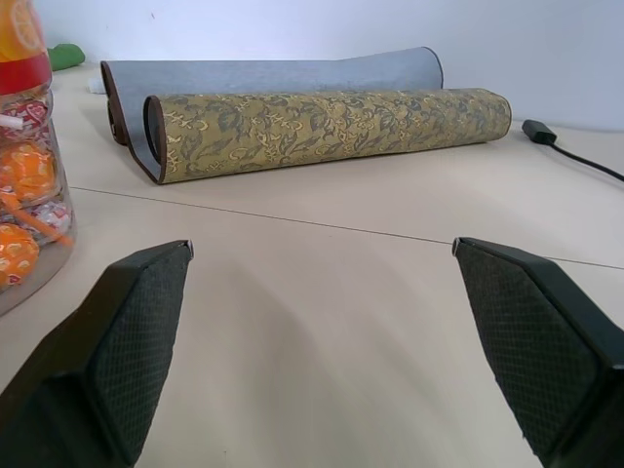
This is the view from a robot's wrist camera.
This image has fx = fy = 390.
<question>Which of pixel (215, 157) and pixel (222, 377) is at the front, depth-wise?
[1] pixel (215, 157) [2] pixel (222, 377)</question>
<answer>[2]</answer>
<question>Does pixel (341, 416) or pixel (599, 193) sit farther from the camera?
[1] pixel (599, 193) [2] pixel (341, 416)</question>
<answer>[1]</answer>
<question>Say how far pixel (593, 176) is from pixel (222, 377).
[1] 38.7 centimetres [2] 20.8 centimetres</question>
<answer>[1]</answer>
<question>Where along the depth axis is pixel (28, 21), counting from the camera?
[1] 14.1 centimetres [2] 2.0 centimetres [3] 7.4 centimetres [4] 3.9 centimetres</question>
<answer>[1]</answer>
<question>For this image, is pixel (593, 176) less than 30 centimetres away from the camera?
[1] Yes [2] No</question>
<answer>[2]</answer>
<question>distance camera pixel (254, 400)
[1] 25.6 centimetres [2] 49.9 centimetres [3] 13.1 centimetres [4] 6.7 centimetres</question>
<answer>[3]</answer>
